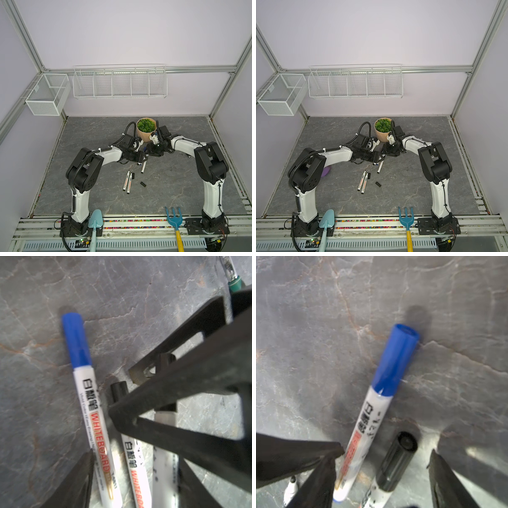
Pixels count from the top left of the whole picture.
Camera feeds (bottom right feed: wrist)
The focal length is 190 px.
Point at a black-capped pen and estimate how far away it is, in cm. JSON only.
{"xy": [393, 465], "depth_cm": 10.2}
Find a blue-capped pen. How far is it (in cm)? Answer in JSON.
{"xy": [382, 382], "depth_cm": 9.7}
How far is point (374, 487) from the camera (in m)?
0.115
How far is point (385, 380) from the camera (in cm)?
9.6
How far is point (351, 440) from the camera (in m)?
0.121
